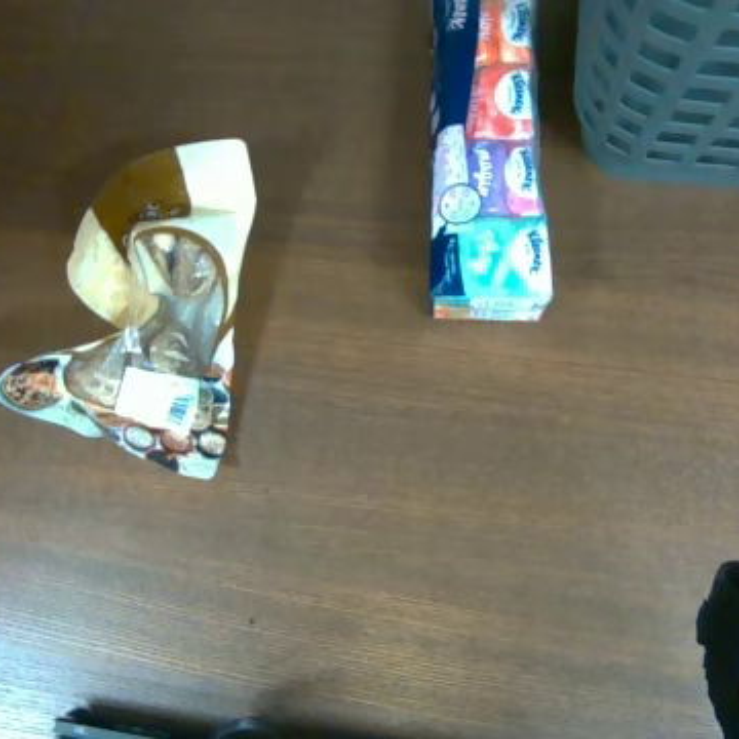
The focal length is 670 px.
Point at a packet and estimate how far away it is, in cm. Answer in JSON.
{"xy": [132, 389], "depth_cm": 41.6}
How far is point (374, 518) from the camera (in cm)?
42.7
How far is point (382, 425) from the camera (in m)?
0.440
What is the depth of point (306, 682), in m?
0.407
